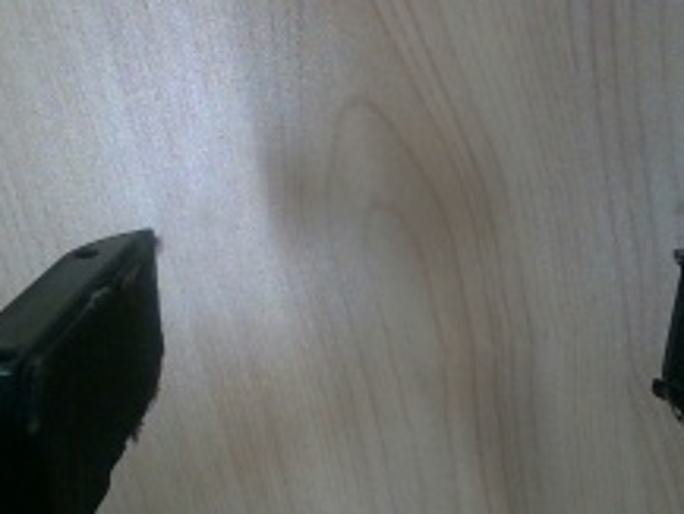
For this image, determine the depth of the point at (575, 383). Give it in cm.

approximately 15.2 centimeters

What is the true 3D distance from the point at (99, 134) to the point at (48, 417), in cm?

approximately 8.9 centimeters

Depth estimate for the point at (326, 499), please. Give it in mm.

approximately 164 millimeters

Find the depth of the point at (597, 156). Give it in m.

approximately 0.139 meters

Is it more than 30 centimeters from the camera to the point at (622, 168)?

no

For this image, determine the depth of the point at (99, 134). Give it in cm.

approximately 14.4 centimeters

